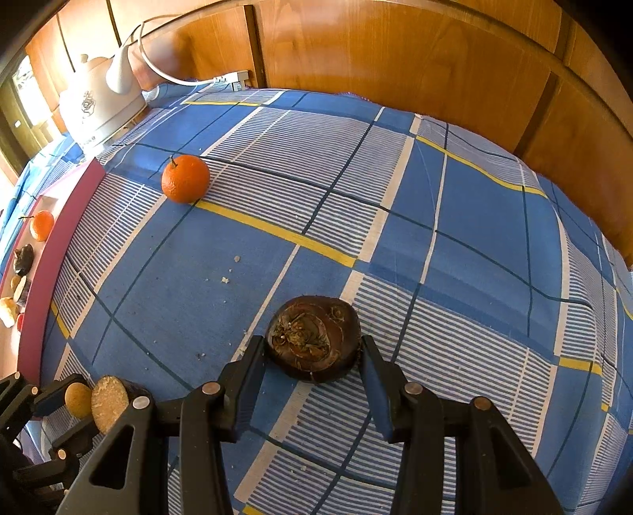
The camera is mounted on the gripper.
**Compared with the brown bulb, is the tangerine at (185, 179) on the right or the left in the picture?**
left

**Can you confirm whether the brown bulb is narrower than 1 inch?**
No.

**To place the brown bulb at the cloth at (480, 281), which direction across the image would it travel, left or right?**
right

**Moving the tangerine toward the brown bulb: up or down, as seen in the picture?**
down

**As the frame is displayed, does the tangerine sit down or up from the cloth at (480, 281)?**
up

